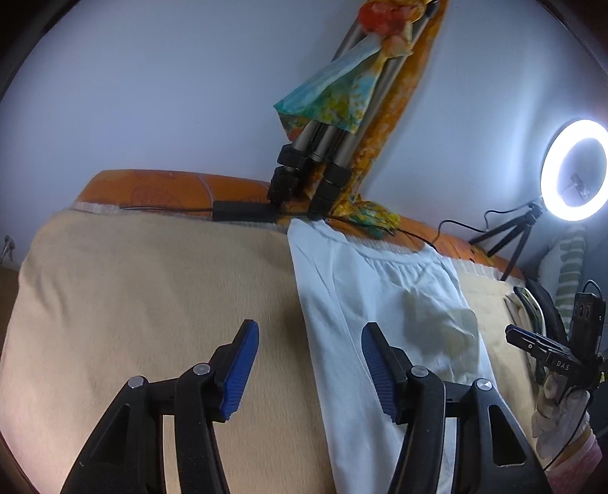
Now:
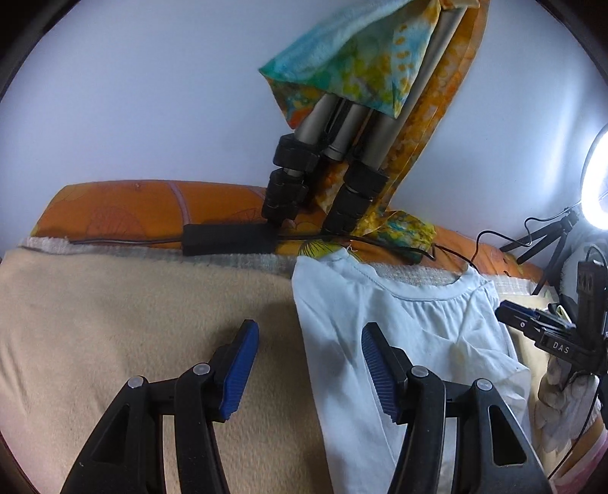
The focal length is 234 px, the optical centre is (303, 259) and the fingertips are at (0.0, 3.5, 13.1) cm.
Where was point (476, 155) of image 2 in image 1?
[430, 158]
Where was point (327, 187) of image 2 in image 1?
[313, 182]
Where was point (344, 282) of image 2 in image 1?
[321, 238]
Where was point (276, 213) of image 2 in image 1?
[277, 196]
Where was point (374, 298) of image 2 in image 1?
[342, 250]
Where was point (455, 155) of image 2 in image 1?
[412, 158]
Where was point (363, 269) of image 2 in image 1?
[335, 234]
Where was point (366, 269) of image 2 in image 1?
[337, 234]
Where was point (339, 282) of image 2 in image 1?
[318, 238]
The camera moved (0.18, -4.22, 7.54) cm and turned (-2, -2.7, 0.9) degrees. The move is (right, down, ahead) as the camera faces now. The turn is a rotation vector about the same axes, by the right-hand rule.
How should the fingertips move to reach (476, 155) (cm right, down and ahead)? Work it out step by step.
Same point in image 1: (430, 158)
Lens distortion: too large to triangulate
Estimated depth ~ 18.6 cm
Right of the camera ~ 19.1 cm
Down from the camera ~ -11.5 cm
Offset = (right, down, depth) - fingertips = (19.1, -11.5, 18.6) - (0.0, 3.5, 13.1) = (19.1, -15.0, 5.5) cm
Would the fingertips close on that exact spot? no
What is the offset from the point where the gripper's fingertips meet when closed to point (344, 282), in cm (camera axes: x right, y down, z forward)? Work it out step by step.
Same point in image 1: (321, 238)
Lens distortion: small
Without the rotation = (321, 238) rotated by (2, 2.7, -0.9) degrees = (332, 229)
Disparity in y = 229 - 282 = -53 px
Pixels from centre = 229 - 259 = -30 px
Depth = (focal length * move down - pixels from centre * move ahead) / disparity = (234 * (-4.22) - (-30) * 7.54) / (-53) = (-987.48 - (-226.2)) / (-53) = -761.28 / (-53) = 14.4 cm
Right of the camera = (x - centre x) * depth / focal length = (344 - 303) * 14.4 / 234 = 2.5 cm
Down from the camera = (y - centre y) * depth / focal length = (282 - 259) * 14.4 / 234 = 1.4 cm
Offset = (right, down, depth) - fingertips = (2.5, 1.4, 14.4) - (0.0, 3.5, 13.1) = (2.5, -2.1, 1.3) cm
Would the fingertips close on that exact spot? no
